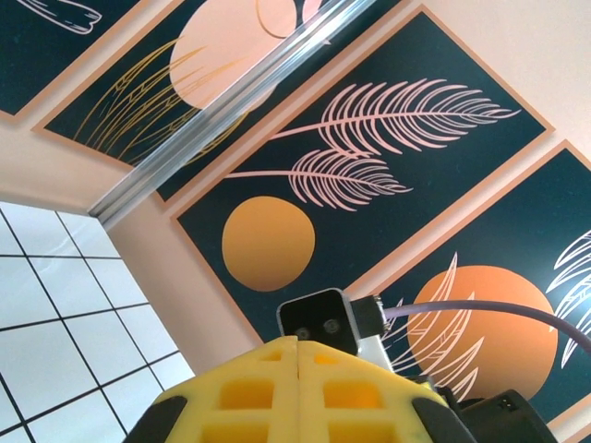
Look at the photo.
[INFO] depth reading for the spot at pixel x=455, y=60: 0.65 meters
[INFO] the spot at pixel x=450, y=44 range from camera: 0.65 meters
[INFO] estimated depth of the spot at pixel x=549, y=21: 0.62 meters
[INFO] proximity winner the spot at pixel x=317, y=35 vs the spot at pixel x=155, y=349: The spot at pixel x=155, y=349
[INFO] deeper object, the spot at pixel x=31, y=122 vs the spot at pixel x=428, y=75: The spot at pixel x=428, y=75
